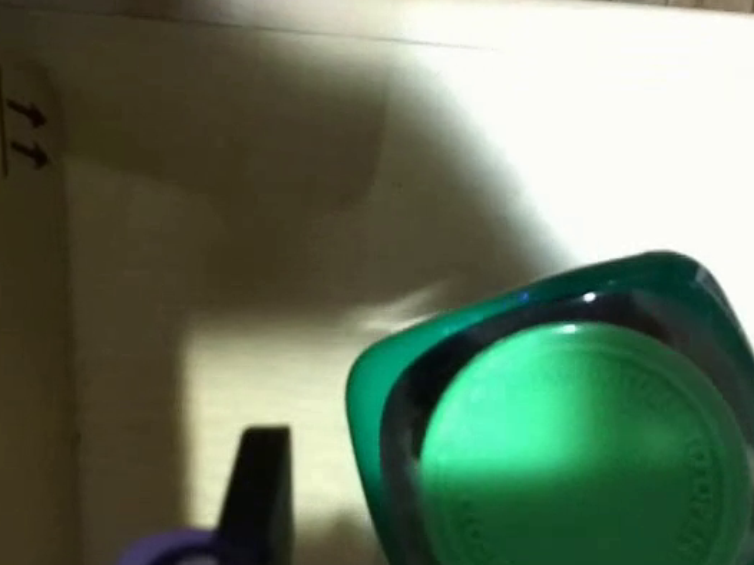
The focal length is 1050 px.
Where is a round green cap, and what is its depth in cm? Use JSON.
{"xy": [581, 452], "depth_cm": 17.7}
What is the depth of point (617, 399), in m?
0.18
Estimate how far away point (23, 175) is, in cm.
34.7
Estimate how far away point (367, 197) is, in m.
0.38
